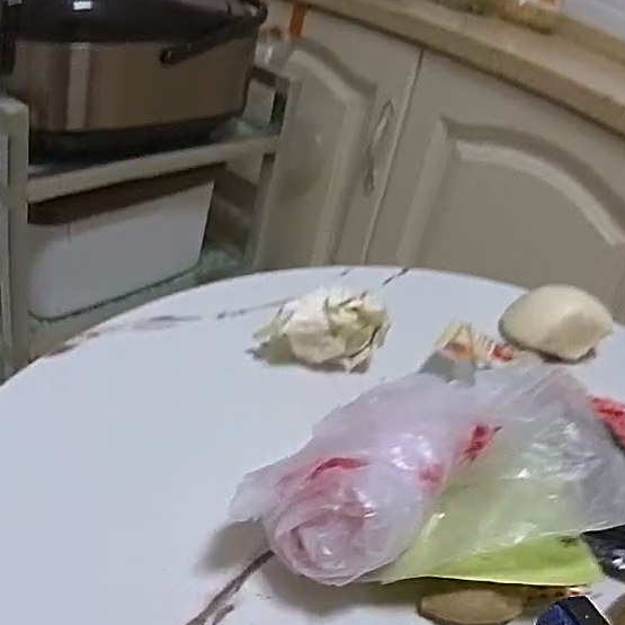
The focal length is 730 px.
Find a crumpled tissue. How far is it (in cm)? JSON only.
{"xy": [326, 327], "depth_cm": 37.8}
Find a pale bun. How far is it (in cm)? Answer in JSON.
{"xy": [556, 321], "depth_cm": 42.4}
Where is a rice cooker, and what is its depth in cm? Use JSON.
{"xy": [112, 56], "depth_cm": 74.8}
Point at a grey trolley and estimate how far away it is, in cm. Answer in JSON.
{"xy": [10, 242], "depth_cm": 83.6}
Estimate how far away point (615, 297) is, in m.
0.79
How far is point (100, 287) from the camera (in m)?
0.98
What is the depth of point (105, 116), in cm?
79.3
